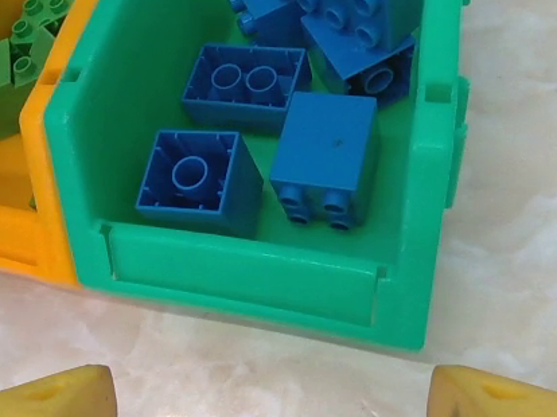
Pointing the fingers straight at the small blue brick at pixel [240, 86] calls for a shift of 1.2 cm to the left and 1.6 cm up.
The side offset from the fingertips to the blue lego brick at pixel [202, 186] works out to 2.3 cm to the left.
Moving straight along its axis, the tool tip reaches the level of the small blue brick at pixel [240, 86] after 15.1 cm.
The along-axis distance from the fingertips to the blue lego brick at pixel [202, 186] works out to 9.6 cm.
